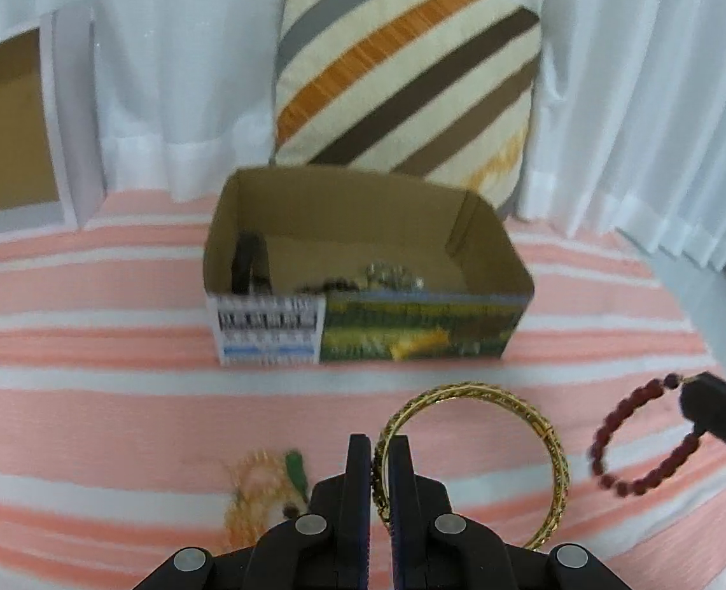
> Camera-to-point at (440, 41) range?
Its depth is about 44.4cm.
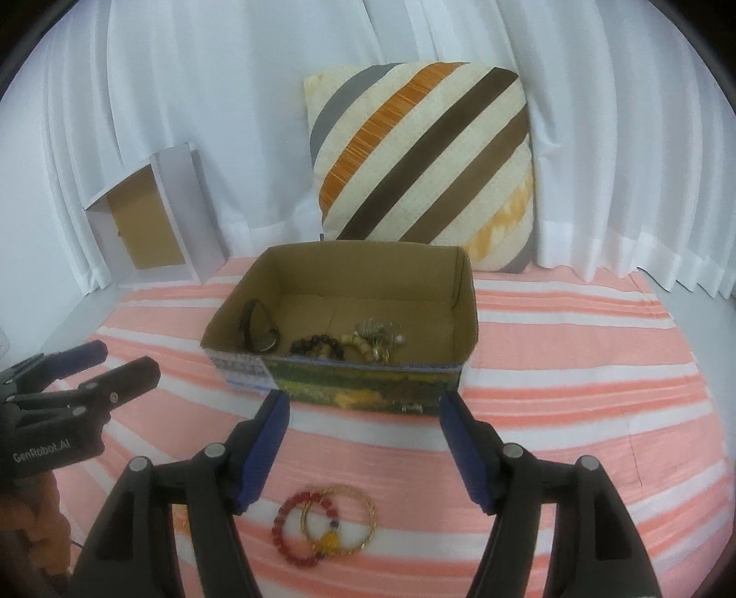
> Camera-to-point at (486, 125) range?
Its depth is about 33.2cm.
